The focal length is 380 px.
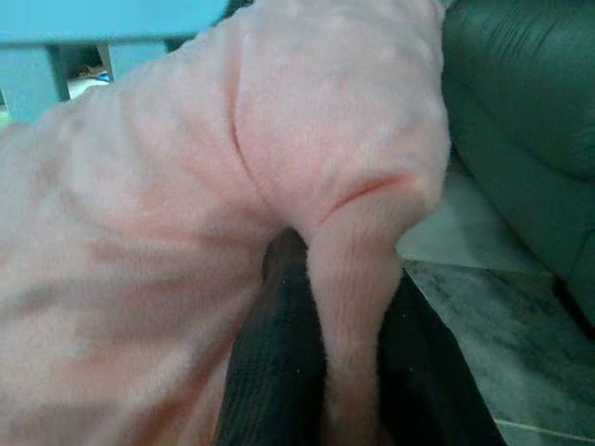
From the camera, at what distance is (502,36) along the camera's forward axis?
0.690 m

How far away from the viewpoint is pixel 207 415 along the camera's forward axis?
7.7 centimetres

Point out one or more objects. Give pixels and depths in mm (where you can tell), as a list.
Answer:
- pillow [307, 139]: 80 mm
- sofa [530, 139]

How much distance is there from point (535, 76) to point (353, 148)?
2.143 feet

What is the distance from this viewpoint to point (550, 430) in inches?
18.71

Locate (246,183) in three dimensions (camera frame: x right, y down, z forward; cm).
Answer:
(-1.3, -1.0, 9.5)

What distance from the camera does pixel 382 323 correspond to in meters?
0.061

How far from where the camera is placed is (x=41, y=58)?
0.270 meters

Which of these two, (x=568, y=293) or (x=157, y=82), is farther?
(x=568, y=293)

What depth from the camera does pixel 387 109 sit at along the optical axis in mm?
76

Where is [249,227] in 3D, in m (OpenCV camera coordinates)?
(-0.012, 0.001, 0.096)

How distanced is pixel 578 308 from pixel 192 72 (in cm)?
72.5

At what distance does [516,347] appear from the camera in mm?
567

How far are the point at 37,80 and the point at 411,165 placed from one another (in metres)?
0.313

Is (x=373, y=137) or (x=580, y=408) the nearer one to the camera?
(x=373, y=137)

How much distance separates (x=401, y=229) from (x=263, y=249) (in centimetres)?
4.2

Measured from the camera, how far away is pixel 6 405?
0.078 m

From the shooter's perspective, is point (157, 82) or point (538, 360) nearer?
point (157, 82)
